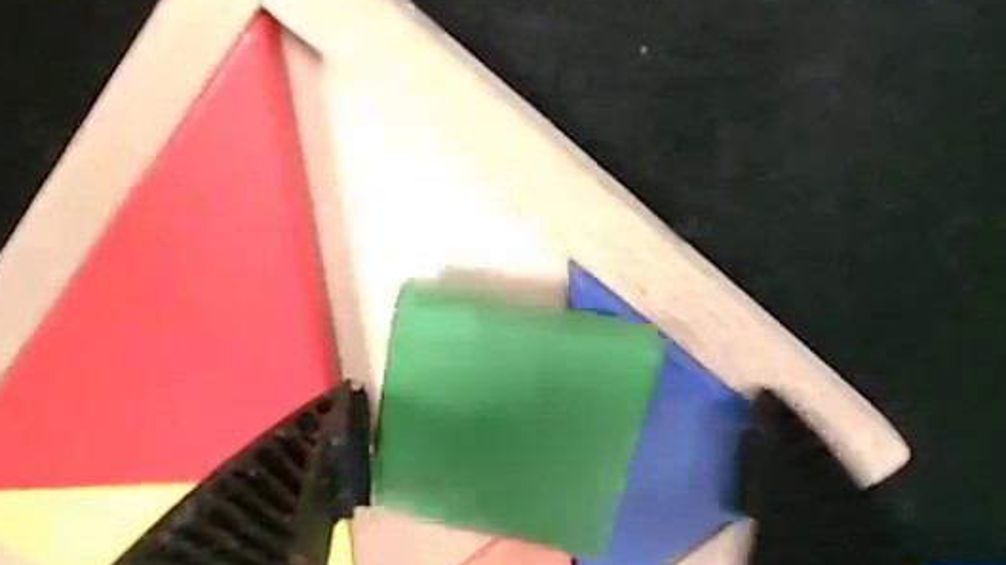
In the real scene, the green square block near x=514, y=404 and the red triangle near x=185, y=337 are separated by 2.0 inches, point to point.
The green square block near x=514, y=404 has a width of 1.5 inches.
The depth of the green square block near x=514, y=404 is 5.0 inches.
